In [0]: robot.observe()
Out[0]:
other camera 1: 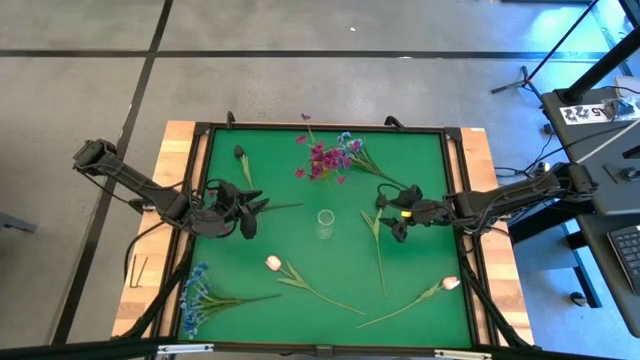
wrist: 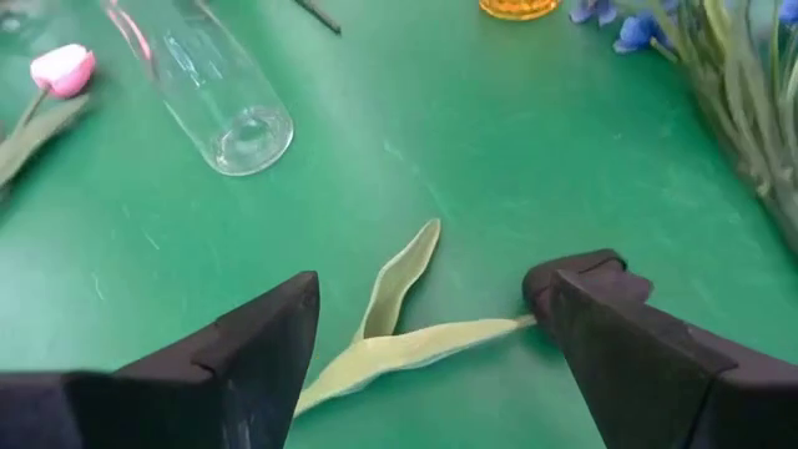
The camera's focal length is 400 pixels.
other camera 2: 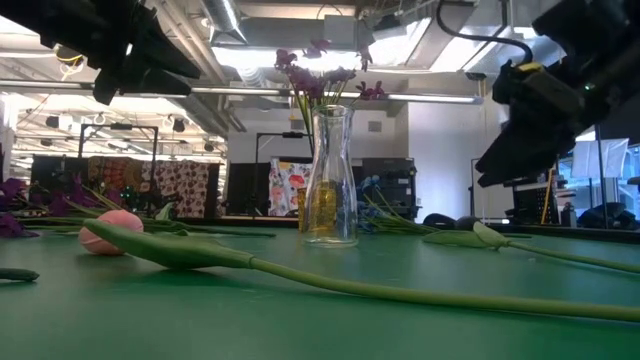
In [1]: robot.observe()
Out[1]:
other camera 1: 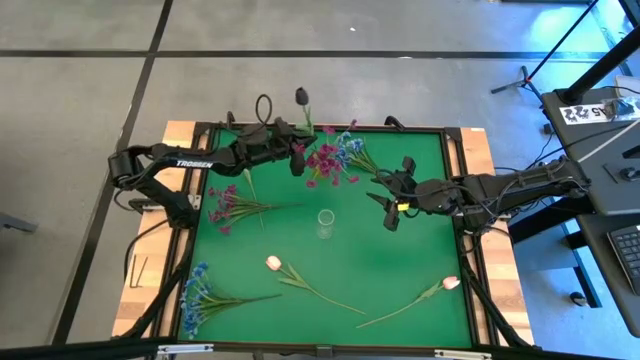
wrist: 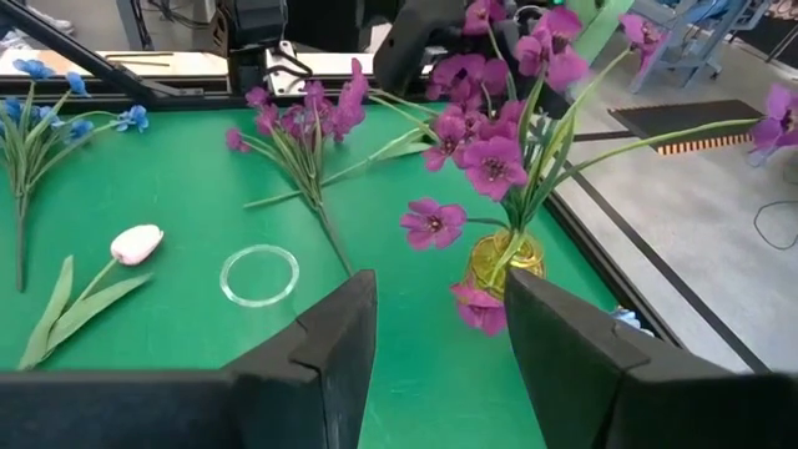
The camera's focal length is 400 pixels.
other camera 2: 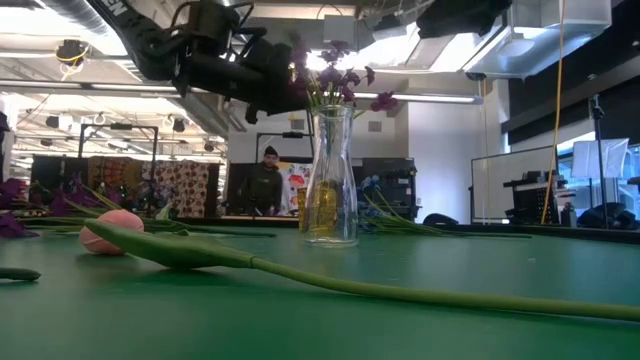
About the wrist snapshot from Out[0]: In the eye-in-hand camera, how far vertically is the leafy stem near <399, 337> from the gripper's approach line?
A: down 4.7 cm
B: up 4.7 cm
A
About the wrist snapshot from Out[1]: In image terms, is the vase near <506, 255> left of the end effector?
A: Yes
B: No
B
